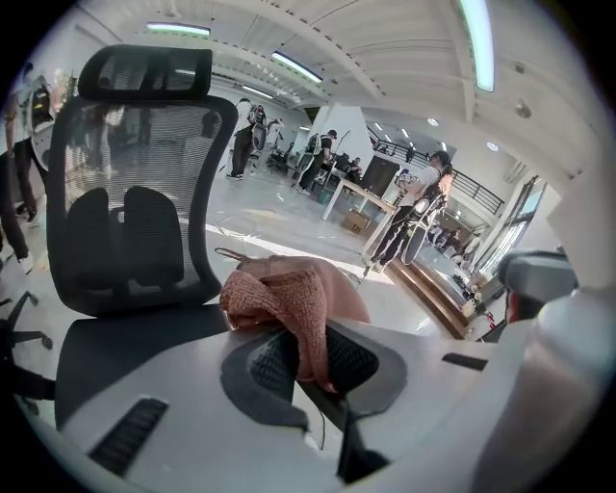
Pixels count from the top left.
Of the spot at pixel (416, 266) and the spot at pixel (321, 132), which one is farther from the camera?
the spot at pixel (321, 132)
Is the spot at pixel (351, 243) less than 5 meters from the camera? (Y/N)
Y
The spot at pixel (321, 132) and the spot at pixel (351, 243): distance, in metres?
around 3.55 meters
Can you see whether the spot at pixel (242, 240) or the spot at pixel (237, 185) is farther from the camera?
the spot at pixel (237, 185)
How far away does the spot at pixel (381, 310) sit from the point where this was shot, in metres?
around 1.27 meters
